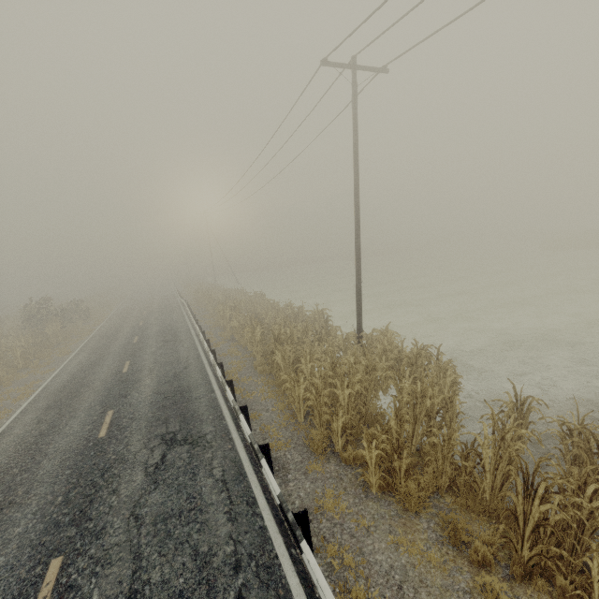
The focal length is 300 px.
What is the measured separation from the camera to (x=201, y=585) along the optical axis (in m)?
4.70

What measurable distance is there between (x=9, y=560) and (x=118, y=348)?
14632mm

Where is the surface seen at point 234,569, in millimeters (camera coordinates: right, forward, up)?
(-1064, 4898, -4416)

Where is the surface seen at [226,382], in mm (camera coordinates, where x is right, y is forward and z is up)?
(-2513, 10375, -2869)

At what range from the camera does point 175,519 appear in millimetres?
5930

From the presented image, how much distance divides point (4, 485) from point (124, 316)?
25041 millimetres

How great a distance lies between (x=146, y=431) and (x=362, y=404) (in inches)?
260

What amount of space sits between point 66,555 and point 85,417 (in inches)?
236

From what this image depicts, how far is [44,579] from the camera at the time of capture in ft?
16.5

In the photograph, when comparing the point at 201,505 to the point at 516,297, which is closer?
the point at 201,505

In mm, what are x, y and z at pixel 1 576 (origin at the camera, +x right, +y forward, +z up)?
(-5187, 5211, -4812)

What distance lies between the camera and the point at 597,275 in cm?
2597

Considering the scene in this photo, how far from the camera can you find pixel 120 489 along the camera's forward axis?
6895 millimetres

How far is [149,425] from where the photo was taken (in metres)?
9.45

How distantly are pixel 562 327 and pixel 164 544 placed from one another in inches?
740

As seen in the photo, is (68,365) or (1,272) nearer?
(68,365)

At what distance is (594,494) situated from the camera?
448cm

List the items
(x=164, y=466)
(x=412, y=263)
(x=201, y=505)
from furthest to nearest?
(x=412, y=263)
(x=164, y=466)
(x=201, y=505)

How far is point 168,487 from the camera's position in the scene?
22.3 feet

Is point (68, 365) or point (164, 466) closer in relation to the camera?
point (164, 466)

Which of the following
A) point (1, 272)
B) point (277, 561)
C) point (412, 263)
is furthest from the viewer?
point (1, 272)
